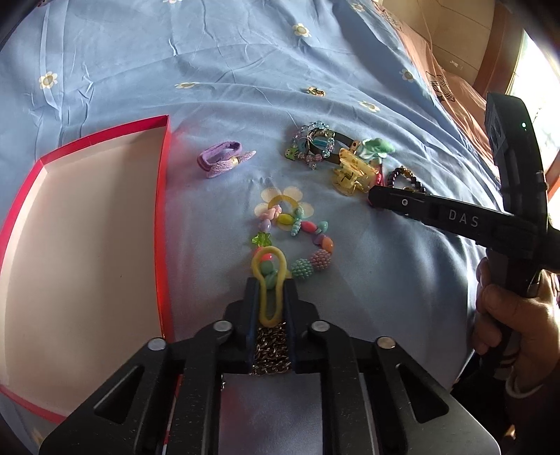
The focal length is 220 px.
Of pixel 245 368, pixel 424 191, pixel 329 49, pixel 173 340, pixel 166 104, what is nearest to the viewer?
pixel 245 368

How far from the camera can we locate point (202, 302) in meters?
0.119

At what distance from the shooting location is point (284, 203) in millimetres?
173

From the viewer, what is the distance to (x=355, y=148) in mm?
202

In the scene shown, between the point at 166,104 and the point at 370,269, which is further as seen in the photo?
the point at 166,104

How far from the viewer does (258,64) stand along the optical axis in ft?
1.148

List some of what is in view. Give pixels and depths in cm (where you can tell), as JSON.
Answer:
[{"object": "purple hair tie", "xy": [224, 161]}, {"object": "silver chain", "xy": [271, 350]}, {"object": "red box", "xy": [87, 245], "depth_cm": 12.9}, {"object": "colourful bead bracelet", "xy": [298, 241]}]

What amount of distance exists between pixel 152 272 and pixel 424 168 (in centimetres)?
31.8

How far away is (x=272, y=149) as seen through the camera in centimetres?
21.2

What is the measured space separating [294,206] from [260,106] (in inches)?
6.48

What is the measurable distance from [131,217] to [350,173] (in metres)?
0.193

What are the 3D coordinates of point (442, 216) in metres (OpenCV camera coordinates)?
(0.113, -0.009, 0.108)

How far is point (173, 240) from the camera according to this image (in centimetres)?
14.3

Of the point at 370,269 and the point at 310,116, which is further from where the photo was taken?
the point at 310,116

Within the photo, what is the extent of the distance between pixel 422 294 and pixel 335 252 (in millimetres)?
75

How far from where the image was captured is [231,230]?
0.498ft

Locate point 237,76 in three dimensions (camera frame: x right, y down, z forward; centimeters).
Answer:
(-5.8, -27.8, 31.8)

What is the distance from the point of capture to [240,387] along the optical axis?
0.303 ft
